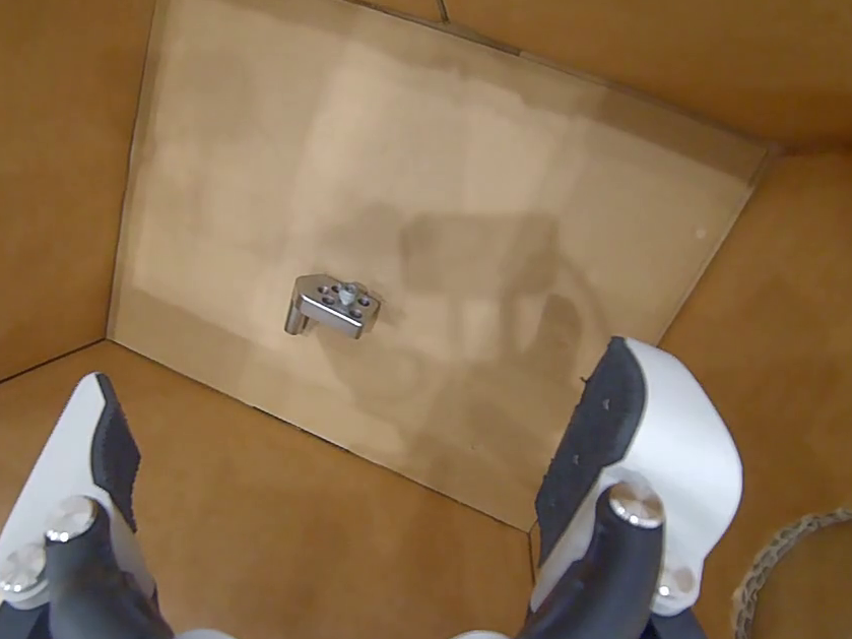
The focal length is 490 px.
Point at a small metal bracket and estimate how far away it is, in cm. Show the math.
Pixel: (341, 304)
Opposite edges: (291, 303), (379, 309)
Apparent size = sqrt((379 - 291)^2 + (309 - 303)^2) = 88 px
Real size ≈ 4.5 cm
Distance = focal length * real size / apparent size = 490 * 4.5 / 88 = 25.1 cm
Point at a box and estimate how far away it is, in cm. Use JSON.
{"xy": [61, 103], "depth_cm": 21.8}
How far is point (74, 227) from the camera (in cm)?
25.7
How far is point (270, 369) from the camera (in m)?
0.29
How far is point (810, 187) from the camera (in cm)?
15.7
